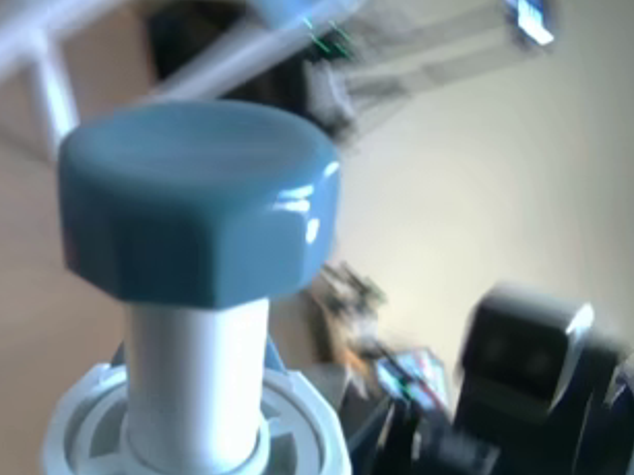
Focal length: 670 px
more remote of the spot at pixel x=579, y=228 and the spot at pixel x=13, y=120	the spot at pixel x=579, y=228
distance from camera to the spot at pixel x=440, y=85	11ft
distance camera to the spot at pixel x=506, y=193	12ft
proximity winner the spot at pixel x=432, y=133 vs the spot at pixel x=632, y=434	the spot at pixel x=632, y=434
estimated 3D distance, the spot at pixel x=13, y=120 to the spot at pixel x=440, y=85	10ft
